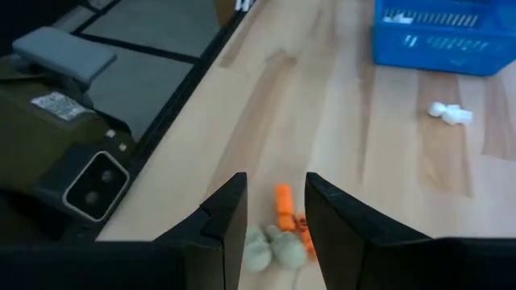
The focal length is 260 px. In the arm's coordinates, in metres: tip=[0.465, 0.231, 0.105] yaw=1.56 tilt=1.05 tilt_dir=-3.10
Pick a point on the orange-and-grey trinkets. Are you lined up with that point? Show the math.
Orange-and-grey trinkets: at (277, 237)
Spot straight below the gripper: (281, 251)
Gap right in the picture ≈ -0.002 m
Gap up in the picture ≈ 0.011 m
Picture right, in the arm's axes = (cos(yaw), sin(yaw)) = (cos(1.56), sin(1.56)) = (0.011, 1.000)
Picture up, in the arm's axes = (-sin(yaw), cos(yaw)) = (-1.000, 0.011)
Move = gap right · picture right + gap up · picture up = -0.002 · (0.011, 1.000) + 0.011 · (-1.000, 0.011) = (-0.011, -0.002) m
Target = tip + move = (0.465, 0.231) + (-0.011, -0.002) = (0.454, 0.229) m
Length of the move = √((-0.011)² + (-0.002)²) = 0.011 m
Lined up (within 0.02 m)? 0.011 < 0.02, so yes
